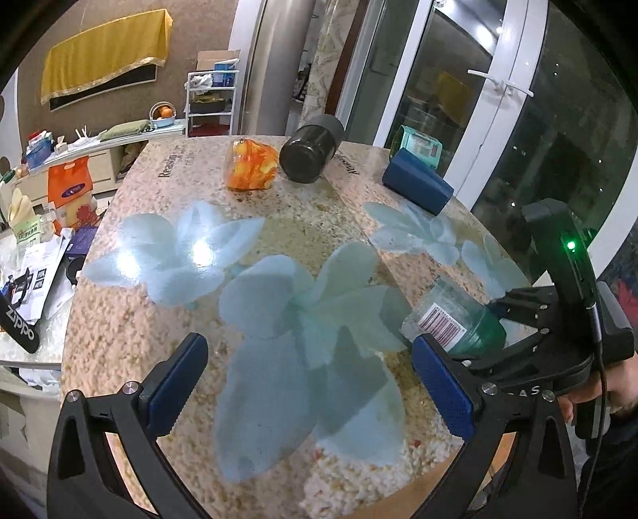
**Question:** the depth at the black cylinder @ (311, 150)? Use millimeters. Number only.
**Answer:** 301

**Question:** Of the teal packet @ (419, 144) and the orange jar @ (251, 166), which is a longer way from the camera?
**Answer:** teal packet

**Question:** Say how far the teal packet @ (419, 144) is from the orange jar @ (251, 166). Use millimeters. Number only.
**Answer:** 352

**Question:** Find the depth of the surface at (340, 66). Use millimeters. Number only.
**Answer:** 1193

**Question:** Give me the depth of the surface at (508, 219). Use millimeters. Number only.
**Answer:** 681

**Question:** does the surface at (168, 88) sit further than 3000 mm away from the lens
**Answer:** no

